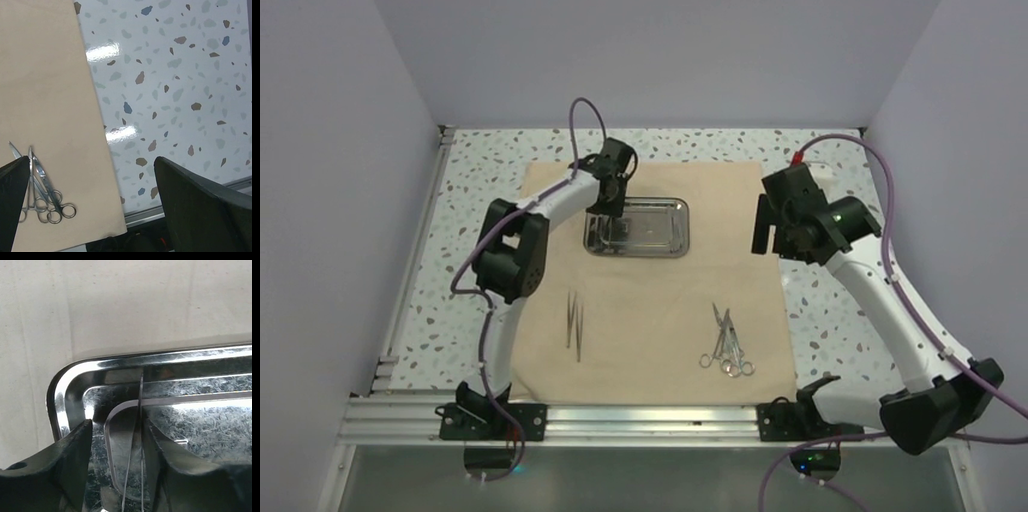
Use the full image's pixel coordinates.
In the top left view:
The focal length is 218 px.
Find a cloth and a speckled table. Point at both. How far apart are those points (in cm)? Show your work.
Cloth: at (12, 83), depth ≈ 33.4 cm
Speckled table: at (172, 83), depth ≈ 36.5 cm
Offset across the image ≈ 25.8 cm
Depth offset = 36.5 - 33.4 = 3.1 cm
Straight-line distance = √(offset across the image² + depth offset²) = √(25.8² + 3.1²) = 26.0 cm
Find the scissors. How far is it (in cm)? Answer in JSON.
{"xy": [42, 193], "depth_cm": 37.5}
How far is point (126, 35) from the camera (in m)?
0.341
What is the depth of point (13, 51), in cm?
32.5
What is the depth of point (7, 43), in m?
0.322
